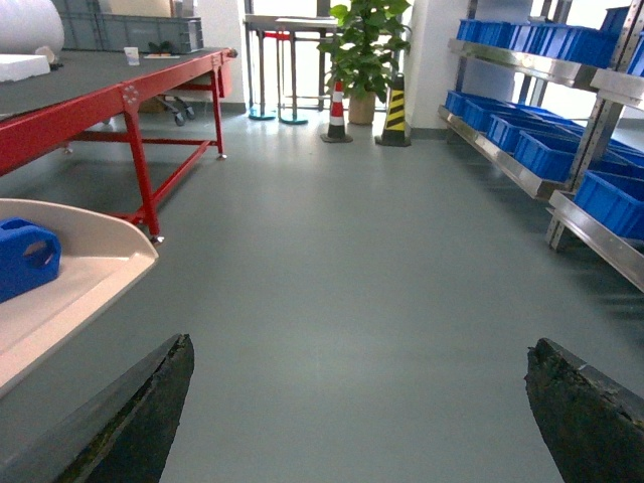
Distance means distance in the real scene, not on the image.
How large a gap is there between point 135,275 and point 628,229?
74.15 inches

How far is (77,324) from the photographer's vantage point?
0.874 feet

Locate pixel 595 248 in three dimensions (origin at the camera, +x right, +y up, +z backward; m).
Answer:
(1.125, 0.003, -1.696)

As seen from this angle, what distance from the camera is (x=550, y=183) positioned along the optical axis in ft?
6.986

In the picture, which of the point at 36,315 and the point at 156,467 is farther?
the point at 36,315

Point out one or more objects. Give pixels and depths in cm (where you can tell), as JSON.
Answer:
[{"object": "potted plant", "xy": [368, 46]}, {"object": "tray", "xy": [102, 248], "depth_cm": 33.4}, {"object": "steel shelf tiers", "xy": [503, 161], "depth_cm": 251.6}]

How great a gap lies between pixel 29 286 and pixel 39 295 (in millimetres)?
11

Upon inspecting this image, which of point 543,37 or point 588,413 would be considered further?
point 543,37

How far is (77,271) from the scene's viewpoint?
0.321 meters

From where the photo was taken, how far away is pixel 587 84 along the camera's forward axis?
185.6cm

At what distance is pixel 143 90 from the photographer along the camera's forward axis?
1.867 metres

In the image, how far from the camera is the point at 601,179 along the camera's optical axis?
173.1 cm

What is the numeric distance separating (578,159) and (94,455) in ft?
7.889

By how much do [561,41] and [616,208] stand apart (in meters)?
0.940

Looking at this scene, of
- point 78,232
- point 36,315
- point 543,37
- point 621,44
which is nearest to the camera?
point 36,315

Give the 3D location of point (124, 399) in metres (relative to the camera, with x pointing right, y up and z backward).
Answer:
(-0.038, -0.028, -0.074)

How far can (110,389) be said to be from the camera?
0.255ft

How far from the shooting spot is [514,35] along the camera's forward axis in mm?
2509
